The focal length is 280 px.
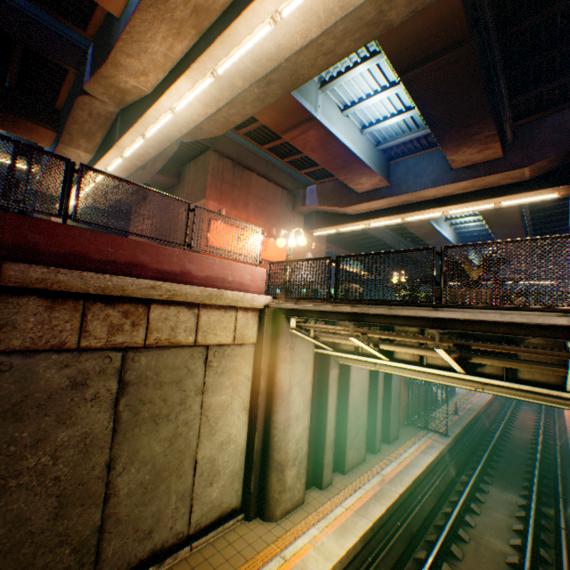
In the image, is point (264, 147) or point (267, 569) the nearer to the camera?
point (267, 569)

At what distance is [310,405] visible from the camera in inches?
360

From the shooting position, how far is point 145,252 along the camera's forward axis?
6418 mm

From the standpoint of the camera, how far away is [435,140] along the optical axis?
12594mm

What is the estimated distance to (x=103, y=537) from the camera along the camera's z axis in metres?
5.62

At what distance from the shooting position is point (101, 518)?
5.59 metres

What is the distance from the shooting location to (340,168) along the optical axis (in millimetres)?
15633

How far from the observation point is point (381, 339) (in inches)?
311

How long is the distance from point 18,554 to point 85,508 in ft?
3.12

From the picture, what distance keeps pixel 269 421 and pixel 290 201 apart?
56.8 feet

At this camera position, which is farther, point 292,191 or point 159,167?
point 292,191

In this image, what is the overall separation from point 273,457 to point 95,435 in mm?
4686

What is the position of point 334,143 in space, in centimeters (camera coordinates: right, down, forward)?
(233, -665, 1342)

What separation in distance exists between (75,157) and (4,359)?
569 inches

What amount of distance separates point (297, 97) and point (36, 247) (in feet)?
32.6

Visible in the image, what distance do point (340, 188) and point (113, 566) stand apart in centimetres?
1967

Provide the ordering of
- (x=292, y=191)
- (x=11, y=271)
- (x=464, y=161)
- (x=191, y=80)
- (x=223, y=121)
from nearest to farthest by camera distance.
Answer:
(x=11, y=271) → (x=191, y=80) → (x=223, y=121) → (x=464, y=161) → (x=292, y=191)

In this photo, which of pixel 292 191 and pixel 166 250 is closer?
pixel 166 250

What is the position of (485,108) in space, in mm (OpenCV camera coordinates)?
(7427, -6538, 10539)

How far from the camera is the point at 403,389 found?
1644cm

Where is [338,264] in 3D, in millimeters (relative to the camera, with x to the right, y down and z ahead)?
(1384, -538, 7320)

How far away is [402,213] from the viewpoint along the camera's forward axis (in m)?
17.7

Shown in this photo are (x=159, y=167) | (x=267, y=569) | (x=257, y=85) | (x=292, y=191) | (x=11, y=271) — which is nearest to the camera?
(x=11, y=271)
